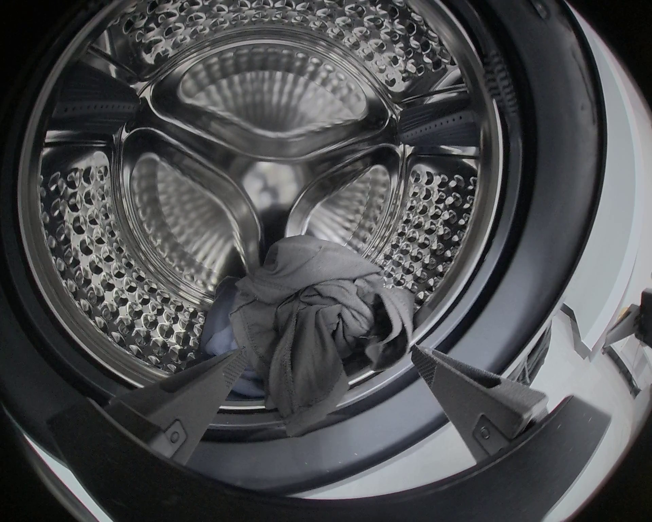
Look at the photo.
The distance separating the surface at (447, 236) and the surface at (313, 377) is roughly 26.4 cm.
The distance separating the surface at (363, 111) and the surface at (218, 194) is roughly 26.1 cm.
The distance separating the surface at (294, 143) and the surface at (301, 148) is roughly 1.1 cm.
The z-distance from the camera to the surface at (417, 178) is 27.7 cm.
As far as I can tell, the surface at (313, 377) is 12.1 cm from the camera.
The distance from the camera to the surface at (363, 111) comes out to 23.3 cm.
